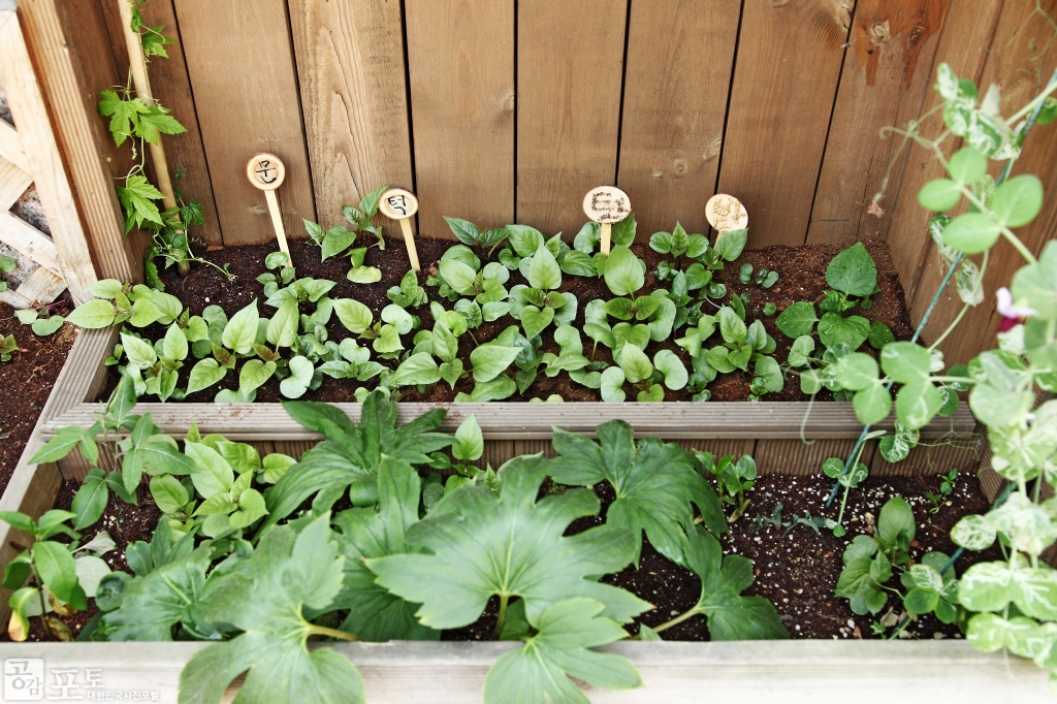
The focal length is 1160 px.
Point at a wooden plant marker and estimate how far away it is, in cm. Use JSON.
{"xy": [268, 183], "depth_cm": 139.5}
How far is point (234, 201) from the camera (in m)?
1.460
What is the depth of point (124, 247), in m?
1.358
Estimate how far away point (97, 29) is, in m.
1.288
